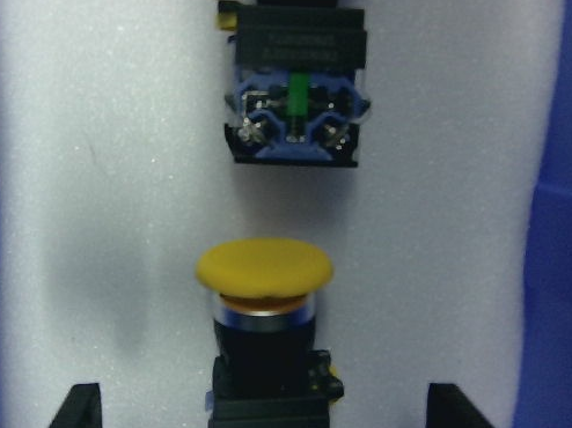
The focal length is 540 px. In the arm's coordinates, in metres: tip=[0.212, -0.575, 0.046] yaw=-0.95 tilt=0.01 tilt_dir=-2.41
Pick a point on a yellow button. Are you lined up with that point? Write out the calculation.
Yellow button: pixel (249, 268)
Where the gripper would land: (269, 394)
Offset right in the picture ~ -0.005 m
Offset up in the picture ~ 0.038 m
Picture right, in the arm's axes = (cos(yaw), sin(yaw)) = (cos(-0.95), sin(-0.95)) = (0.582, -0.813)
Picture up, in the arm's axes = (-sin(yaw), cos(yaw)) = (0.813, 0.582)
Move = offset right * picture right + offset up * picture up = -0.005 * (0.582, -0.813) + 0.038 * (0.813, 0.582) = (0.028, 0.026) m
Target = tip + move = (0.212, -0.575) + (0.028, 0.026) = (0.240, -0.549) m
Distance to move = sqrt(0.028**2 + 0.026**2) = 0.038 m
Lined up (within 0.02 m)? 0.038 >= 0.02, so no
